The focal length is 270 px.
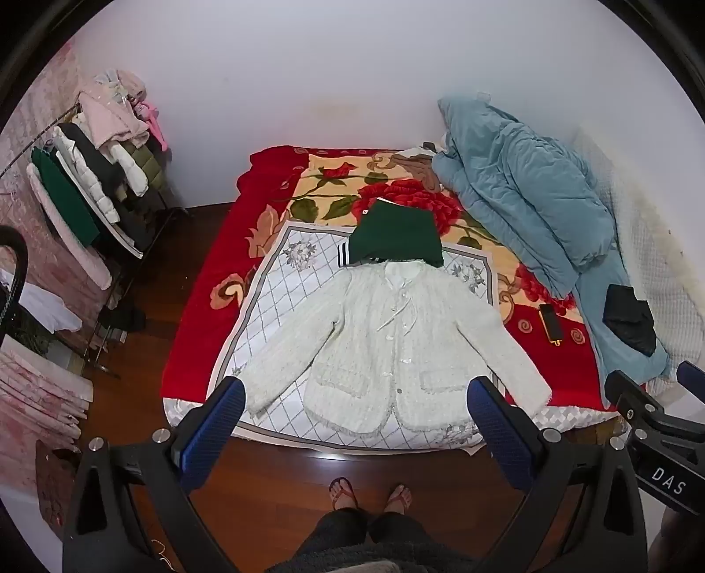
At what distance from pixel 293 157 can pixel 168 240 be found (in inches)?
46.70

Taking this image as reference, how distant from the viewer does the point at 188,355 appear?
2.472ft

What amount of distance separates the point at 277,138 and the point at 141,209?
129.4 cm

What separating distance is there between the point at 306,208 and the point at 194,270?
3.116 feet

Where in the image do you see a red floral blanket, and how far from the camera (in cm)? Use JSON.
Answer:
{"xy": [207, 264], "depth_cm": 95.4}

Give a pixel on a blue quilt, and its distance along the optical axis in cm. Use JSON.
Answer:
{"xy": [519, 185], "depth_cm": 88.7}

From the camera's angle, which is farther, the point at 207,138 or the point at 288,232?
the point at 207,138

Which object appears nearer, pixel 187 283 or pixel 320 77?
pixel 320 77

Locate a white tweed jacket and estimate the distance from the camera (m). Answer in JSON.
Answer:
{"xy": [387, 343], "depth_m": 0.771}

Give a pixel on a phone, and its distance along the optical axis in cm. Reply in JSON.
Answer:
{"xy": [550, 323], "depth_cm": 79.0}

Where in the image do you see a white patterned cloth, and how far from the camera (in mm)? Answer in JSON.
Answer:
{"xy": [282, 282], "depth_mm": 925}

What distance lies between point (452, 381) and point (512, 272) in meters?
0.541

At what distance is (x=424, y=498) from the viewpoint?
2.855 ft

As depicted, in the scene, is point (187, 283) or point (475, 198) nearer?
point (475, 198)

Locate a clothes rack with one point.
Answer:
[88,194]

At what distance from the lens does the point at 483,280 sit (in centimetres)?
91.0

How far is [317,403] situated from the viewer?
0.674 metres

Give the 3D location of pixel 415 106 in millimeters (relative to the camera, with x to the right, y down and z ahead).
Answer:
(337, -1047, 1165)

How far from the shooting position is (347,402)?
0.674 metres

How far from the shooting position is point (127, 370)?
1187 mm

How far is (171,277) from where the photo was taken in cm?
152.4

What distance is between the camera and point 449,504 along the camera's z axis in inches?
33.25

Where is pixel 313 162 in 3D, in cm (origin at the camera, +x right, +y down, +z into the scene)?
(-21.8, -74.8, 133.8)
